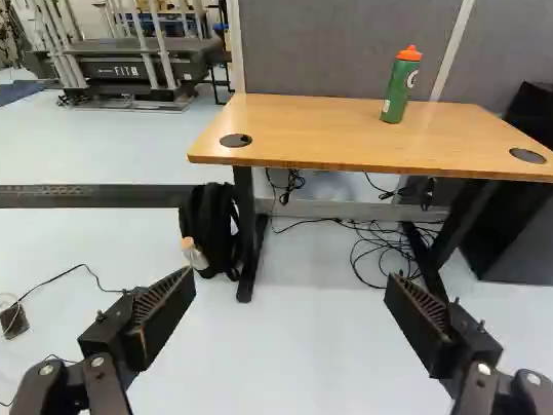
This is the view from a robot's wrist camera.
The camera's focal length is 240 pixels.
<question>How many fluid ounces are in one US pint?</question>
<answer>16 US fluid ounces</answer>
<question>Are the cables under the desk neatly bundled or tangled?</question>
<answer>The cables are lying in a loose tangle on the floor.</answer>
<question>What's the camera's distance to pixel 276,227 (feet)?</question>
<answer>4.6 ft.</answer>
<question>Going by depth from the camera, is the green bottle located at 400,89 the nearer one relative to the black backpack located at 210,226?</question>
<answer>Yes.</answer>
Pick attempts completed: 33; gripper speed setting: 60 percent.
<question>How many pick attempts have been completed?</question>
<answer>33 pick attempts have been completed.</answer>
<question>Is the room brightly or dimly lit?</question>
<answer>The room is brightly lit.</answer>
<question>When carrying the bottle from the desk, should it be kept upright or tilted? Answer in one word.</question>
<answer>Upright</answer>
